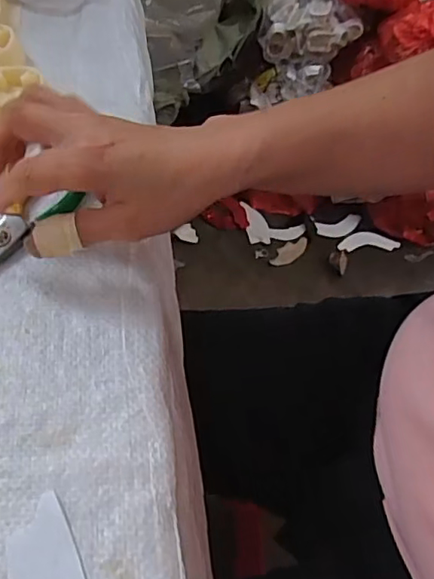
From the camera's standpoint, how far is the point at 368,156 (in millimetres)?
326

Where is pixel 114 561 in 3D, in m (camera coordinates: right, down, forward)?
(-0.048, 0.121, 0.254)

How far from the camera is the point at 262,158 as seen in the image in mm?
303

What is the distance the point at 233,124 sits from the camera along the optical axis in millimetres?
320

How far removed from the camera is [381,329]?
1.511ft

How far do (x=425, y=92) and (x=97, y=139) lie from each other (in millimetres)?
188

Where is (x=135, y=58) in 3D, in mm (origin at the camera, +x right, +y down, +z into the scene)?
(-68, -188, 442)

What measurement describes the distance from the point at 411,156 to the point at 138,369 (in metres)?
0.196

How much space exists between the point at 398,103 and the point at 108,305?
0.660ft

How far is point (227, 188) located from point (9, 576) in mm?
212

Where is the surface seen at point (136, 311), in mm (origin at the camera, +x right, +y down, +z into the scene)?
(-48, 12, 323)

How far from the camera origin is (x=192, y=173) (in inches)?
11.40

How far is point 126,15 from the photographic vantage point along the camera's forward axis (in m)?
0.472

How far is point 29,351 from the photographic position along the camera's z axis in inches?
11.93

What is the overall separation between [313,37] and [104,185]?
987 millimetres

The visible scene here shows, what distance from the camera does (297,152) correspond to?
0.313m

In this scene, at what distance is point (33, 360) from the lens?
11.82 inches
